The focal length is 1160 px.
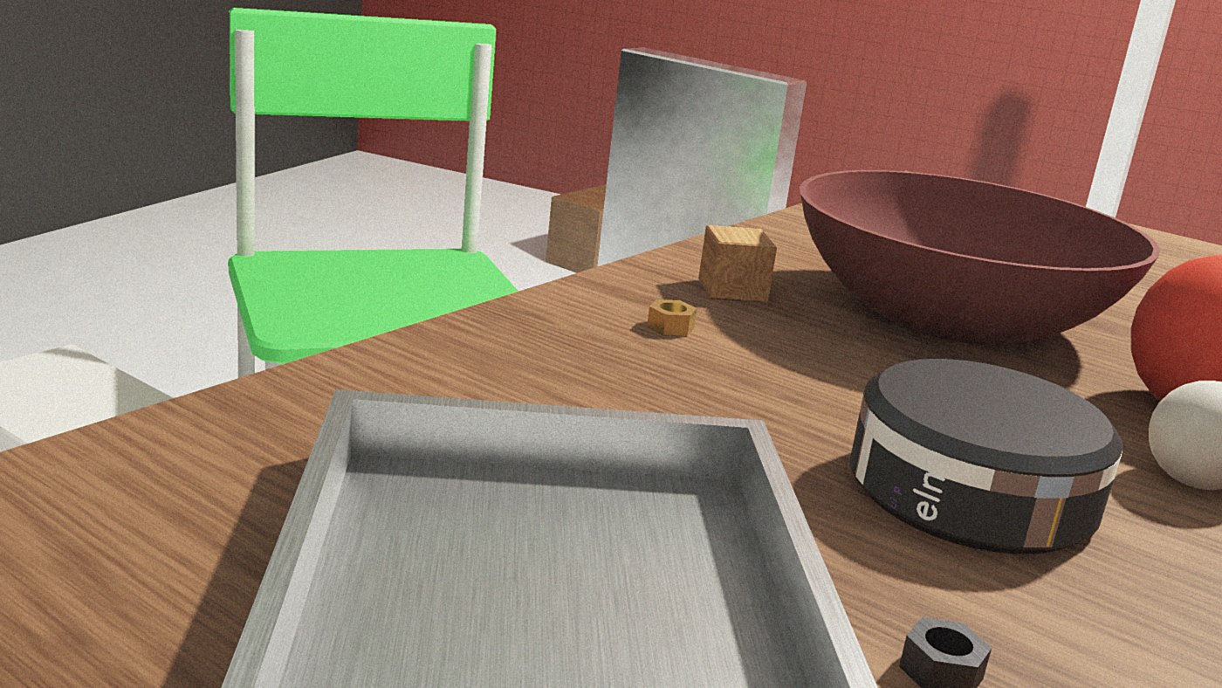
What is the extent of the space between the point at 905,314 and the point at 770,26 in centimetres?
349.9

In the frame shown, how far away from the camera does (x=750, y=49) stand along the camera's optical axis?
12.807ft

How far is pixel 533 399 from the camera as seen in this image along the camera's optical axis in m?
0.439

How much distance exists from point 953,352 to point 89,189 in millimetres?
3360

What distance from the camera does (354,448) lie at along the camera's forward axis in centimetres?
37.6

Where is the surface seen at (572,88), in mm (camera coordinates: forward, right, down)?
(4197, -140, -922)

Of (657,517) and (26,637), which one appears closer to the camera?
(26,637)

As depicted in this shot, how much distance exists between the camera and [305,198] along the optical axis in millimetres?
3913

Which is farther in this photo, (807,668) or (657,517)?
(657,517)

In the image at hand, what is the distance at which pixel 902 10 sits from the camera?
144.88 inches

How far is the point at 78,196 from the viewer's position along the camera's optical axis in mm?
3379

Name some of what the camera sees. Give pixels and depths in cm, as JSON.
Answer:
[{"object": "nut", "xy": [944, 655], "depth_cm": 29.7}, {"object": "bowl", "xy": [977, 230], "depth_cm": 64.0}]

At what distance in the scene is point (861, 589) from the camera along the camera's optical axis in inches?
13.40

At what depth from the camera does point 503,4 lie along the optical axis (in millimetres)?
4203

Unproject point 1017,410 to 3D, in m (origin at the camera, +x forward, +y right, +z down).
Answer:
(0.389, 0.136, 0.022)

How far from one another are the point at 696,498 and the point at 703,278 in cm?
22.7

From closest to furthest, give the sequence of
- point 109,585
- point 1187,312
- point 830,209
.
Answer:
point 109,585
point 1187,312
point 830,209

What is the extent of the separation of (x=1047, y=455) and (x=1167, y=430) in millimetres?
90
